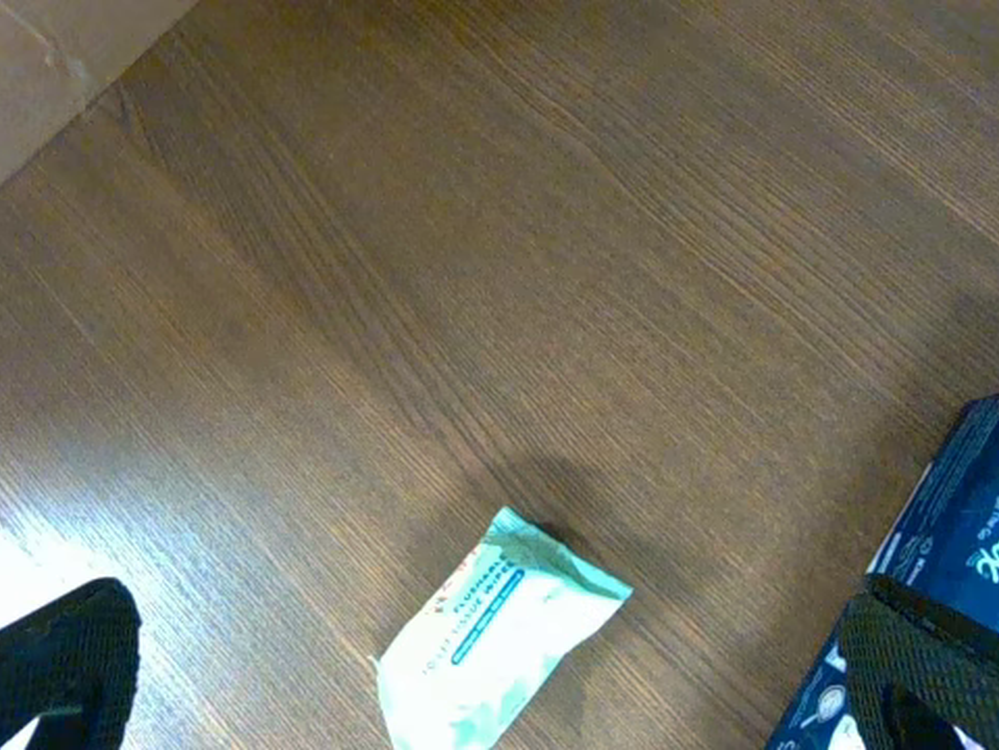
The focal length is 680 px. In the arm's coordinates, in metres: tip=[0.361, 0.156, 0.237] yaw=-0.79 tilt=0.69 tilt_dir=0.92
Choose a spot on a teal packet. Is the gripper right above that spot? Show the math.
Teal packet: pixel (525, 601)
Spot straight below the gripper: (564, 560)
Gap right in the image ≈ -0.017 m
Gap up in the image ≈ -0.017 m
Image right, in the arm's axes = (cos(yaw), sin(yaw)) = (cos(-0.79), sin(-0.79)) = (0.704, -0.710)
Image up, in the arm's axes = (-sin(yaw), cos(yaw)) = (0.710, 0.704)
Move = gap right × image right + gap up × image up = -0.017 × (0.704, -0.710) + (-0.017) × (0.710, 0.704) = (-0.024, 0.000) m
New position = tip + move = (0.361, 0.156) + (-0.024, 0.000) = (0.337, 0.156) m
Length of the move = √((-0.024)² + 0.000²) = 0.024 m
Lined up (within 0.02 m)? 0.024 ≥ 0.02, so no
